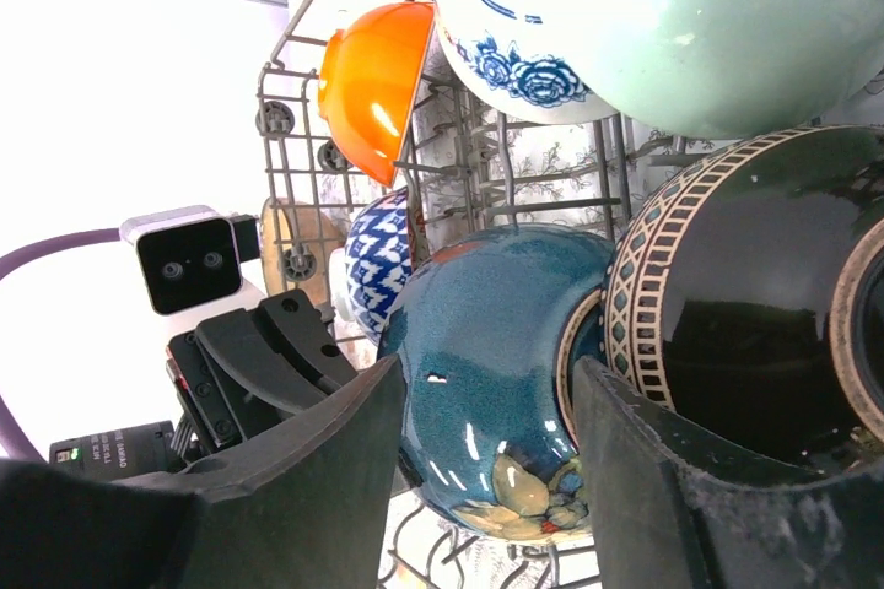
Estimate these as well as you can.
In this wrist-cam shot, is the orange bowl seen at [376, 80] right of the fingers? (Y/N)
N.
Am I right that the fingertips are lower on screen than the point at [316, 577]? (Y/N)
N.
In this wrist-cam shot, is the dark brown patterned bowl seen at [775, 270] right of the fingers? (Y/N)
Y.
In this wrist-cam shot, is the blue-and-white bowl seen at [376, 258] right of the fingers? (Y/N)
N.
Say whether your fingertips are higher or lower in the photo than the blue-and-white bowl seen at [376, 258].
In the photo, the fingertips appear lower than the blue-and-white bowl seen at [376, 258].
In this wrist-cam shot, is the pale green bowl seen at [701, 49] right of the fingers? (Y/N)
Y.
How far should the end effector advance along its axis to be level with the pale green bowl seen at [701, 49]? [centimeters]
About 5.2 centimeters along the axis.
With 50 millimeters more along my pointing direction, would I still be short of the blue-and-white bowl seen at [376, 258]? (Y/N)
Y.
